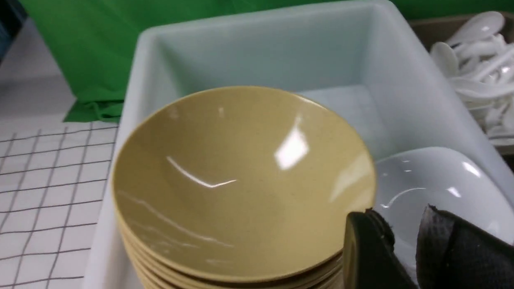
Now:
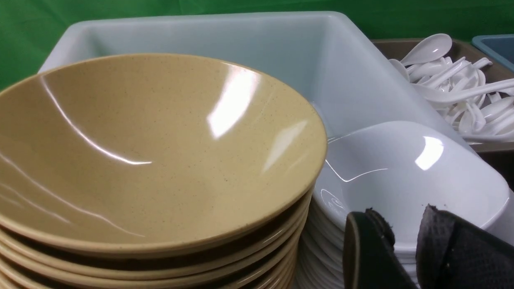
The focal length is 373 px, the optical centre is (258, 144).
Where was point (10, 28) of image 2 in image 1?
[89, 38]
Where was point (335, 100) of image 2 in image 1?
[382, 91]
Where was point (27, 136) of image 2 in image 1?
[145, 177]
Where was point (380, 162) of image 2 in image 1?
[420, 183]
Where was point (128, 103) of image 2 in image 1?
[209, 134]
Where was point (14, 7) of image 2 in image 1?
[91, 20]
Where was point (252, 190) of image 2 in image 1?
[313, 210]
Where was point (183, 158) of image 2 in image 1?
[255, 176]
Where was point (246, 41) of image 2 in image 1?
[297, 35]
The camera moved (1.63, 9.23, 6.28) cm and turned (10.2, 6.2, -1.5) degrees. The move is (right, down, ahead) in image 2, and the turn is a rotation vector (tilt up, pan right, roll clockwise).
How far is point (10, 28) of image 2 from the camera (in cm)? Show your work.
Same point in image 1: (89, 38)
Lens distortion: small
With the camera's turn undone = (89, 38) rotated by (-10.2, -6.2, 1.5) degrees = (47, 98)
Shift in y = 98 - 28 = 70 px
Pixels from centre = 98 - 144 = -46 px
Depth = (focal length * move down - pixels from centre * move ahead) / shift = (373 * 9.23 - (-46) * 6.28) / 70 = (3442.79 - (-288.88)) / 70 = 3731.67 / 70 = 53.3 cm
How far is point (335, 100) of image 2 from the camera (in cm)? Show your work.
Same point in image 1: (382, 91)
Lens distortion: small
With the camera's turn undone = (382, 91) rotated by (-10.2, -6.2, 1.5) degrees = (338, 161)
Shift in y = 161 - 100 = 61 px
Pixels from centre = 161 - 144 = 17 px
Depth = (focal length * move down - pixels from centre * move ahead) / shift = (373 * 9.23 - 17 * 6.28) / 61 = (3442.79 - 106.76) / 61 = 3336.03 / 61 = 54.7 cm
